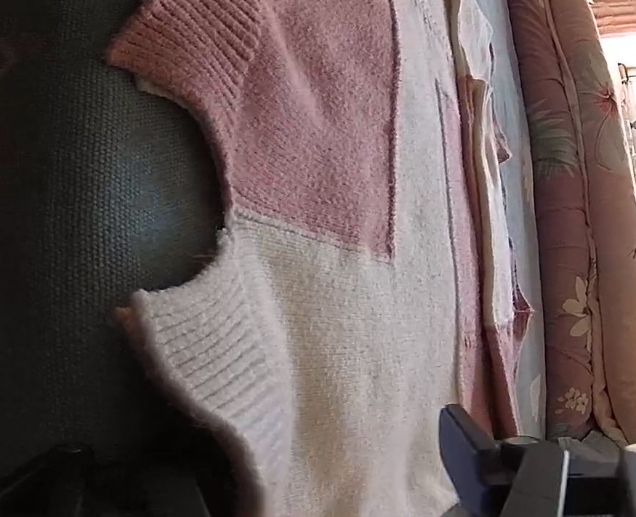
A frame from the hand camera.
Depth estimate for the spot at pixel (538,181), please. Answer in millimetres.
1032mm.
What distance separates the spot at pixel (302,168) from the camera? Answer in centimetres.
Looks like 18.1cm.
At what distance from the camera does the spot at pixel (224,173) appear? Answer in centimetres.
Estimated at 14.3cm.
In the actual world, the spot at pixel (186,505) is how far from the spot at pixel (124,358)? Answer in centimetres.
That's roughly 4.3cm.
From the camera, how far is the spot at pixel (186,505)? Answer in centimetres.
It's roughly 7.3cm from the lens.
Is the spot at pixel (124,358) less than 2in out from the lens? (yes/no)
No
